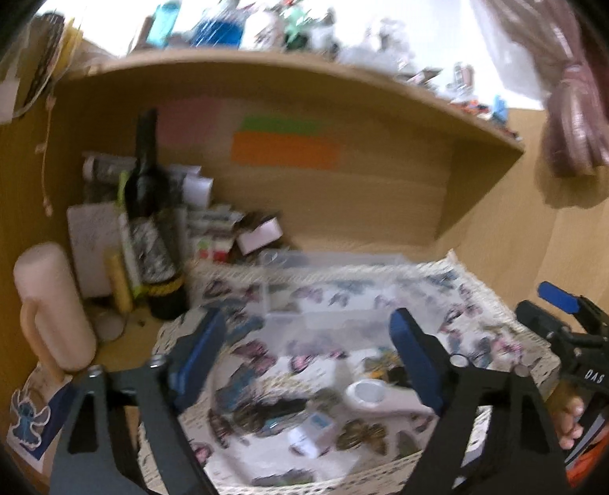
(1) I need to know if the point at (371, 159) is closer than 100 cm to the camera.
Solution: yes
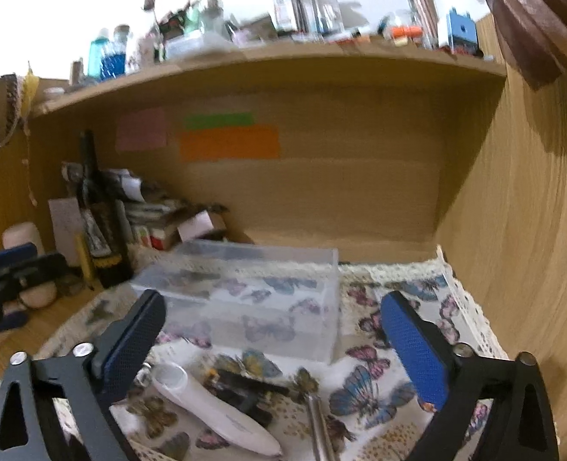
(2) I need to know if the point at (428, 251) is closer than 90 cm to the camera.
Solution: yes
